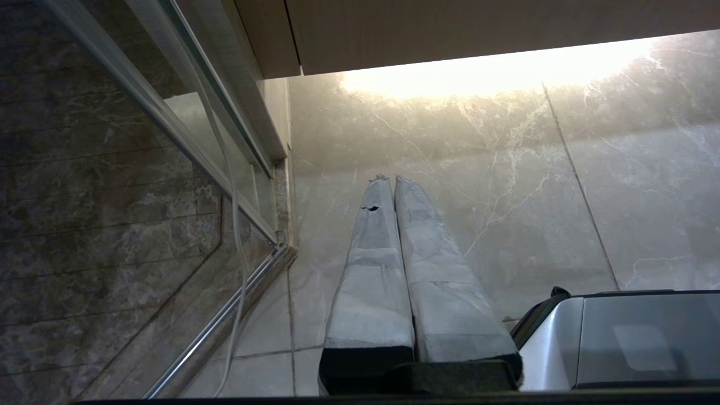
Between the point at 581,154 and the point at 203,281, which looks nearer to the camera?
the point at 203,281

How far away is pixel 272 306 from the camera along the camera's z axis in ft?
2.041

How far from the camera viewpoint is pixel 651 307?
0.395 m

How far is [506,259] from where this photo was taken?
661 millimetres

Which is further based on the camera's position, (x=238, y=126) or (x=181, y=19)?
(x=238, y=126)

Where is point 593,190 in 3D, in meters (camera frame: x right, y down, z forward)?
(0.468, -0.038, 0.703)

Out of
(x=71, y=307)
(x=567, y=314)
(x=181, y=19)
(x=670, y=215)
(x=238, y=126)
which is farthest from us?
(x=670, y=215)

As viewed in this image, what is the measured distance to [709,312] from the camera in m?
0.392

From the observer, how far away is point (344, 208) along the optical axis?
703mm

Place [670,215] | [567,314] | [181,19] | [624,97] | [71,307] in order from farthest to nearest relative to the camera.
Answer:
[624,97] > [670,215] > [71,307] > [567,314] > [181,19]

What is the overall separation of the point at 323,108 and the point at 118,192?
433 millimetres

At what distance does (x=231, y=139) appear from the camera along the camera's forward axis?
18.78 inches

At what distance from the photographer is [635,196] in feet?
2.284

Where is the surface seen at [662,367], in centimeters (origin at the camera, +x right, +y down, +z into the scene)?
(32.2, 16.4, 37.4)

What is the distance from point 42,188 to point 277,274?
48.0cm

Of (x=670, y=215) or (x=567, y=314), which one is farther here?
(x=670, y=215)

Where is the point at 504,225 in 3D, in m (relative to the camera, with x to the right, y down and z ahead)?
(0.283, 0.029, 0.684)

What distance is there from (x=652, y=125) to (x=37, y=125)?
4.175ft

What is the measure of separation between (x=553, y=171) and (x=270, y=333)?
61.9cm

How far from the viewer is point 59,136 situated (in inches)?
28.63

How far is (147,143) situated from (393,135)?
0.495 meters

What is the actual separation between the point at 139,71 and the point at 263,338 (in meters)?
0.468

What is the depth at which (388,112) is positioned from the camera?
780 mm
